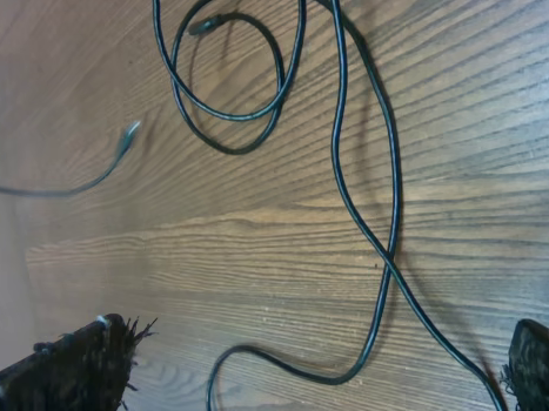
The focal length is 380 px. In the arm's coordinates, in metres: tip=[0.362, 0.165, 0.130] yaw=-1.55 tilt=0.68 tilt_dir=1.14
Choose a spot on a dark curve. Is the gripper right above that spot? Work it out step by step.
Dark curve: at (206, 25)
Where the gripper would land: (480, 231)
Gap right in the image ≈ -0.232 m
Gap up in the image ≈ 0.144 m
Image right, in the arm's axes = (cos(yaw), sin(yaw)) = (cos(-1.55), sin(-1.55)) = (0.021, -1.000)
Image up, in the arm's axes = (-sin(yaw), cos(yaw)) = (1.000, 0.021)
Move = gap right × image right + gap up × image up = -0.232 × (0.021, -1.000) + 0.144 × (1.000, 0.021) = (0.139, 0.235) m
Goal = tip + move = (0.362, 0.165) + (0.139, 0.235) = (0.501, 0.400) m
Distance to move = √(0.139² + 0.235²) = 0.273 m
Lined up (within 0.02 m)? 0.273 ≥ 0.02, so no
